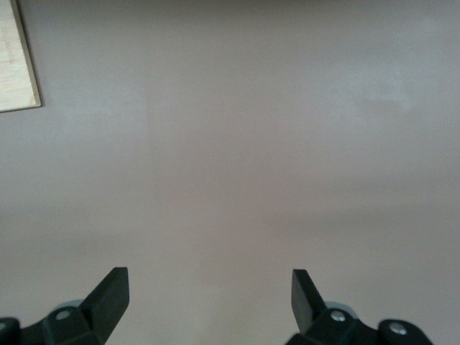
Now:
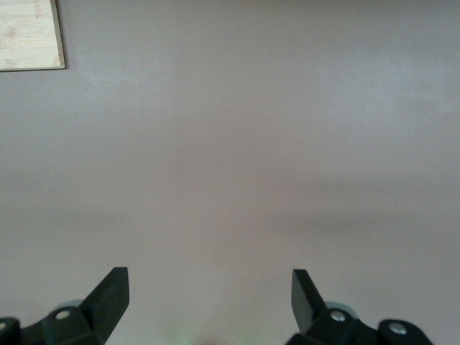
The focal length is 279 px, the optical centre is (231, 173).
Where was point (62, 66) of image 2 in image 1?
[38, 104]
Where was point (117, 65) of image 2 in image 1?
[89, 98]
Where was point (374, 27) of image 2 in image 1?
[327, 38]
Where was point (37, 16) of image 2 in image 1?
[10, 61]
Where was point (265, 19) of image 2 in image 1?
[223, 42]
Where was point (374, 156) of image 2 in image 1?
[344, 159]
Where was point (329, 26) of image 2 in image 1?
[284, 41]
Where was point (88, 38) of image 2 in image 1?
[60, 76]
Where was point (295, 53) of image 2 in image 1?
[255, 70]
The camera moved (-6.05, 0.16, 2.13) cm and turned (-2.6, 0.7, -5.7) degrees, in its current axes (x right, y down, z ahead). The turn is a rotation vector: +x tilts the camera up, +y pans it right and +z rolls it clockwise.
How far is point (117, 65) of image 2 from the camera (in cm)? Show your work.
Same point in image 1: (89, 98)
Lens distortion: small
Corrected for the turn = (89, 98) rotated by (2.6, -0.7, 5.7) degrees = (92, 69)
Parallax in x = 92 - 117 = -25 px
Pixels from centre = 92 - 231 = -139 px
Depth = (focal length * move right - pixels from centre * move ahead) / parallax = (279 * (-6.05) - (-139) * 2.13) / (-25) = (-1687.95 - (-296.07)) / (-25) = -1391.88 / (-25) = 55.7 cm
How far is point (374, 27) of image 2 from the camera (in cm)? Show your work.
Same point in image 1: (327, 38)
Lens distortion: small
Corrected for the turn = (327, 38) rotated by (2.6, -0.7, 5.7) degrees = (339, 33)
Parallax in x = 339 - 374 = -35 px
Pixels from centre = 339 - 231 = 108 px
Depth = (focal length * move right - pixels from centre * move ahead) / parallax = (279 * (-6.05) - 108 * 2.13) / (-35) = (-1687.95 - 230.04) / (-35) = -1917.99 / (-35) = 54.8 cm
